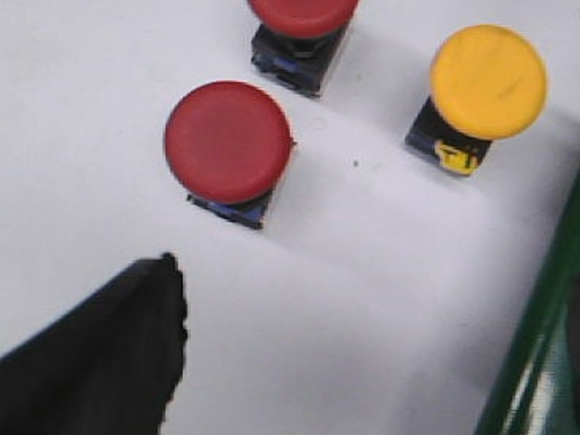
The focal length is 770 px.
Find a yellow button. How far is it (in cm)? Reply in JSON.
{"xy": [486, 78], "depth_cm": 24.7}
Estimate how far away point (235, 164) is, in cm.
23.4
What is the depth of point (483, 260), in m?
0.31
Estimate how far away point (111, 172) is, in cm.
30.3
